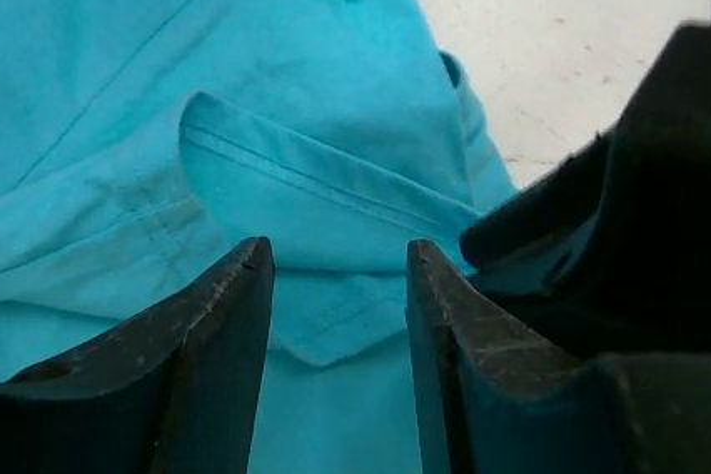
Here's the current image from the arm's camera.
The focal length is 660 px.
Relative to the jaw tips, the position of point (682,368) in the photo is lower.
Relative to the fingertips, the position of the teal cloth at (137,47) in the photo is higher.
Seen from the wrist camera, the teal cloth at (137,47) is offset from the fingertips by 72mm left.
